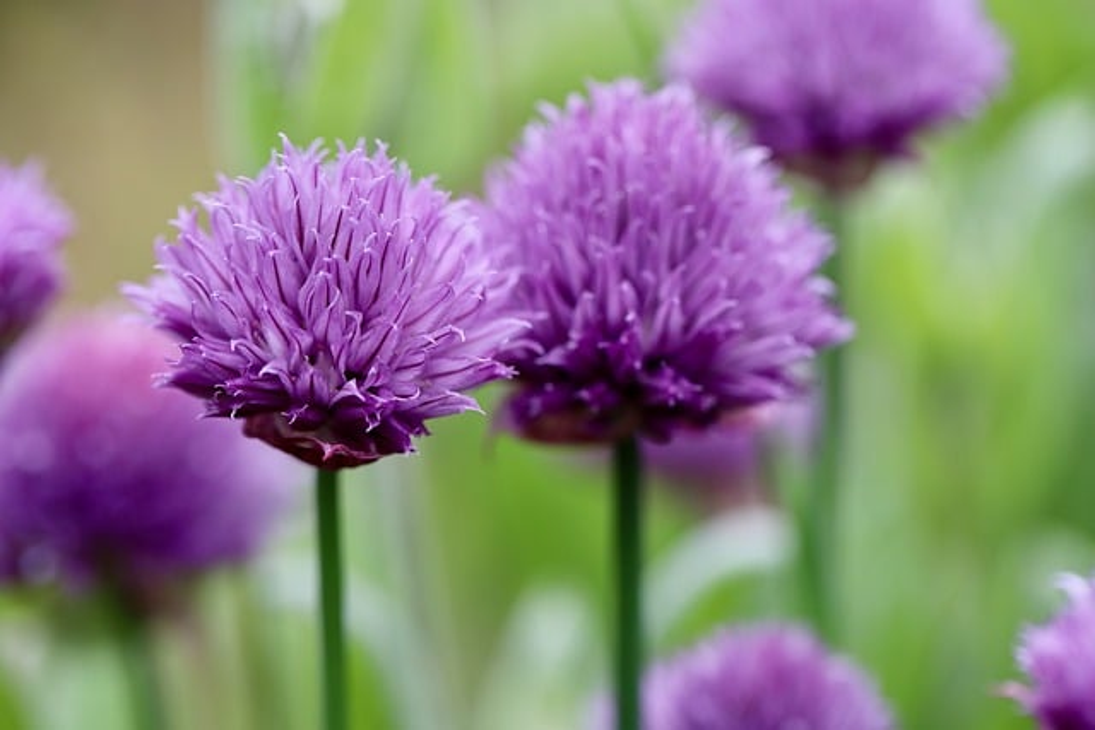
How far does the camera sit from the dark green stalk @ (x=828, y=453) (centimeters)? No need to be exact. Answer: 26
